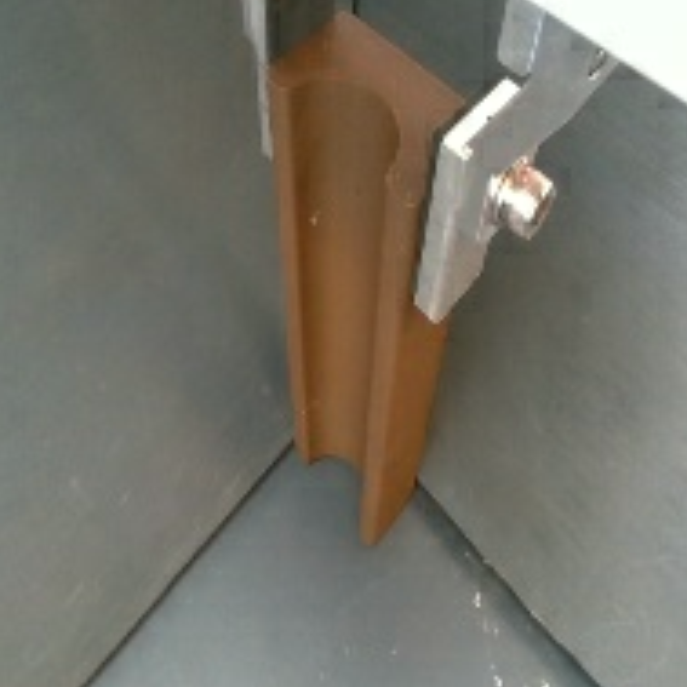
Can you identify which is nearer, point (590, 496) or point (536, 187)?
point (536, 187)

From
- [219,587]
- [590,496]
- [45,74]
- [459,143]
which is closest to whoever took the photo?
[459,143]

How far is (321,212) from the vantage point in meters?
0.159

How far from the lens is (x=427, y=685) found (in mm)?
221

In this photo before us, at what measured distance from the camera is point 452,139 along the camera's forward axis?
0.336ft

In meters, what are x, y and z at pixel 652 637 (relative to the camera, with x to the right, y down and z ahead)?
(0.108, 0.077, 0.203)

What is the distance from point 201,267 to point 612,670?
19.0 centimetres

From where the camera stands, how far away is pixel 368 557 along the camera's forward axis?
24.1 centimetres

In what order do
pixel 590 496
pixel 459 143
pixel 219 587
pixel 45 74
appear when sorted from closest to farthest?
pixel 459 143
pixel 45 74
pixel 590 496
pixel 219 587

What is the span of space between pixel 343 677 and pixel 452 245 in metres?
0.157

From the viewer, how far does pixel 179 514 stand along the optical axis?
0.744ft

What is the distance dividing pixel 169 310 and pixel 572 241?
0.506ft

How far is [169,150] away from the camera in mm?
214

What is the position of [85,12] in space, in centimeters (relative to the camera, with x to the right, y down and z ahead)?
(-9.1, -8.8, 19.5)

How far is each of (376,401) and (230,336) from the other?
0.090 meters

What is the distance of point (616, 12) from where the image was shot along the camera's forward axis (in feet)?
0.227

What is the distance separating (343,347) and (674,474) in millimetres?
119

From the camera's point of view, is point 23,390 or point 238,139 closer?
point 23,390

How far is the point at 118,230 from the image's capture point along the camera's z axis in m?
0.206

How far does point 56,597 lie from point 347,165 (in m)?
0.158

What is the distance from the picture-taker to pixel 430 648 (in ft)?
0.744

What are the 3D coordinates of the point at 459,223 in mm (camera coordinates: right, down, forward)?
(22, -17, 109)

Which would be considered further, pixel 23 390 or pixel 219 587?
pixel 219 587
